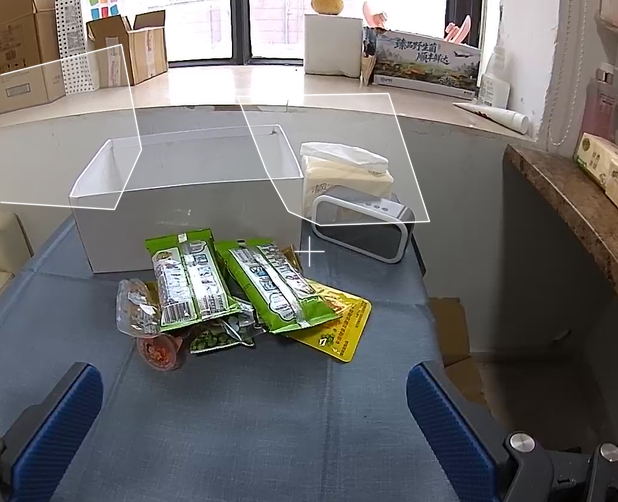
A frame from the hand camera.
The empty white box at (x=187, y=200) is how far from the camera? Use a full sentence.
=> Seen from the camera, the empty white box at (x=187, y=200) lies at a depth of 40.4 cm.
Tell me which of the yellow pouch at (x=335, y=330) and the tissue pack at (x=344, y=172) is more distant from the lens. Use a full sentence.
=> Of the yellow pouch at (x=335, y=330) and the tissue pack at (x=344, y=172), the one sitting further away is the tissue pack.
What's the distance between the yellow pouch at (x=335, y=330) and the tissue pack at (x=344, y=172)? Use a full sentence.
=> Going straight from the yellow pouch at (x=335, y=330) to the tissue pack at (x=344, y=172) covers 25.1 cm.
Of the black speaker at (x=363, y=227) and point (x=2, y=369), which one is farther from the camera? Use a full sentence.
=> Out of point (x=2, y=369) and the black speaker at (x=363, y=227), the one further from the camera is the black speaker at (x=363, y=227).
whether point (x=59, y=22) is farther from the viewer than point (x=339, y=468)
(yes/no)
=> Yes
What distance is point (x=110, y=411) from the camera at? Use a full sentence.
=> The estimated depth of point (x=110, y=411) from the camera is 28.3 cm.
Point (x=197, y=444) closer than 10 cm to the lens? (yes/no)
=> No
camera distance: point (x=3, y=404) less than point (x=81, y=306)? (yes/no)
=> Yes
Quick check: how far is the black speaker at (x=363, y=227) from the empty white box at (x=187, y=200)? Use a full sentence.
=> The segment joining the black speaker at (x=363, y=227) and the empty white box at (x=187, y=200) has a length of 22.8 cm.
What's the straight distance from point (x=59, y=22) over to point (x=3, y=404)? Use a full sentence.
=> As the crow flies, point (x=59, y=22) to point (x=3, y=404) is 99.1 cm.
